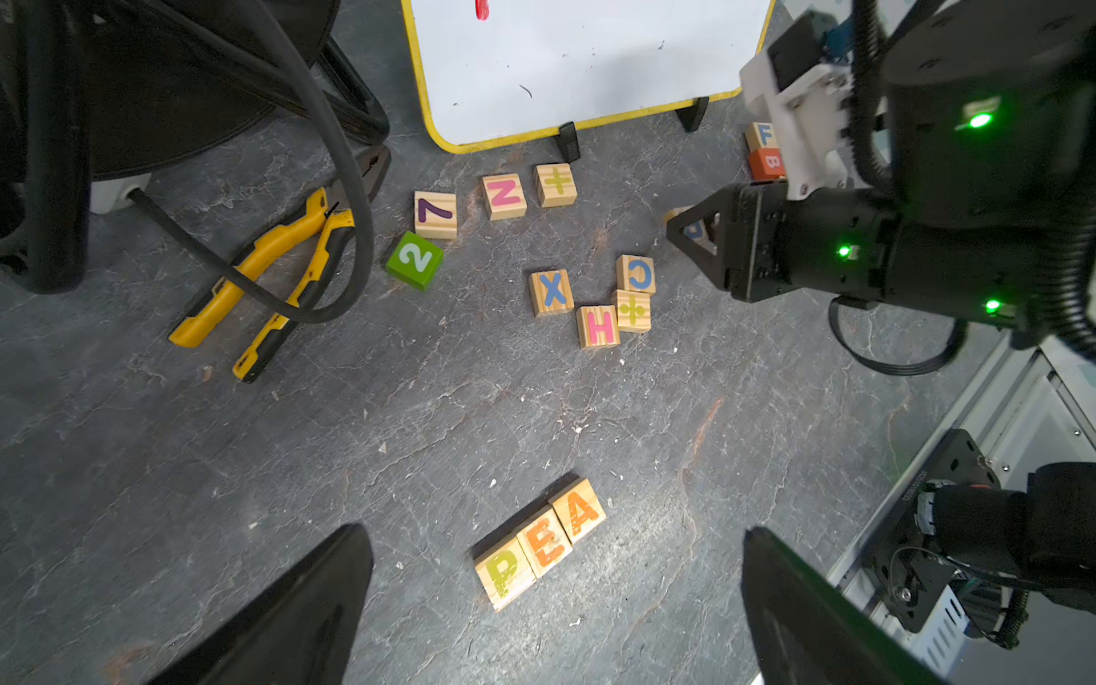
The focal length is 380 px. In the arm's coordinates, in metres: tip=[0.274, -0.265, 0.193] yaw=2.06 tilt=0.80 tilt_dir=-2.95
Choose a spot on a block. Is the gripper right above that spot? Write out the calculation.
Block: at (579, 509)
Where the gripper would land: (477, 490)
Error right in the image ≈ 0.068 m
Error up in the image ≈ -0.012 m
Image right, in the arm's axes = (cos(yaw), sin(yaw)) = (cos(2.06), sin(2.06)) = (-0.470, 0.883)
Image up, in the arm's axes = (-sin(yaw), cos(yaw)) = (-0.883, -0.470)
Move = error right · image right + error up · image up = 0.068 · (-0.470, 0.883) + (-0.012) · (-0.883, -0.470) = (-0.021, 0.066) m
Target = tip + move = (0.274, -0.265) + (-0.021, 0.066) = (0.253, -0.199) m
Length of the move = √((-0.021)² + 0.066²) = 0.069 m
Lined up (within 0.02 m)? 0.069 ≥ 0.02, so no
